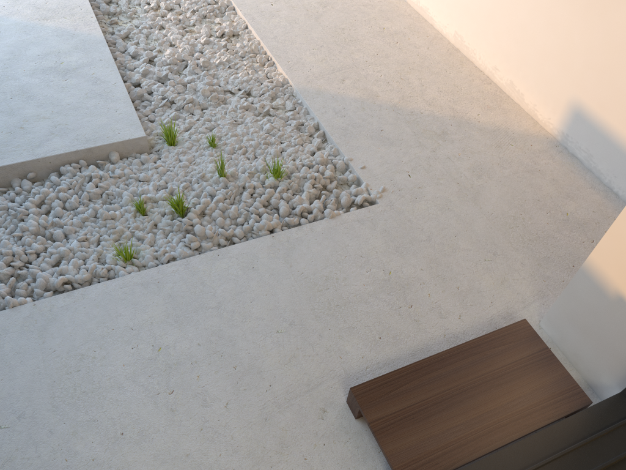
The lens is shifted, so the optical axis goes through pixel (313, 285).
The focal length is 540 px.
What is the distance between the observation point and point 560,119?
268cm

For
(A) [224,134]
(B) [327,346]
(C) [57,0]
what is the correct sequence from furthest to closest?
(C) [57,0] > (A) [224,134] > (B) [327,346]

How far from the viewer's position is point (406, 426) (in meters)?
1.64

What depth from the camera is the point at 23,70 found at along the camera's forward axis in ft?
8.76

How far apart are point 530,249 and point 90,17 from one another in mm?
2650

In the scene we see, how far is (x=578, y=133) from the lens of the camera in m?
2.60

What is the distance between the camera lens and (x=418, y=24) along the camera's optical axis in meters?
3.35

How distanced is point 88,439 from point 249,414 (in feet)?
1.61

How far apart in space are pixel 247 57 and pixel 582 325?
2.27m

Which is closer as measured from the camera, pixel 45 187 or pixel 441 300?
pixel 441 300

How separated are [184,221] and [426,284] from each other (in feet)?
3.29

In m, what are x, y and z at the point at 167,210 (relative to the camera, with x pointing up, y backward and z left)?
(0.31, -2.24, 0.60)

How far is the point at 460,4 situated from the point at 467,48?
239 mm

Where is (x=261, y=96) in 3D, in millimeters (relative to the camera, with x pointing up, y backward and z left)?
(986, -2818, 270)

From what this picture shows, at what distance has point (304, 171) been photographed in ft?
7.98

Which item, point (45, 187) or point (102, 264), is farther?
point (45, 187)

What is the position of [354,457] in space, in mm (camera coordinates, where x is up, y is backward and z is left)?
(-530, -1670, -130)

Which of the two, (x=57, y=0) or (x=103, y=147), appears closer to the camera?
(x=103, y=147)

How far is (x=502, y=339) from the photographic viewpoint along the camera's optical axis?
185cm

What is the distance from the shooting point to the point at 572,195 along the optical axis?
2482 mm

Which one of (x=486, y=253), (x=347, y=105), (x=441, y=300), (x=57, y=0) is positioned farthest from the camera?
(x=57, y=0)

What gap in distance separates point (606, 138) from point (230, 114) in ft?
5.85

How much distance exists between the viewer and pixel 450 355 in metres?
1.80
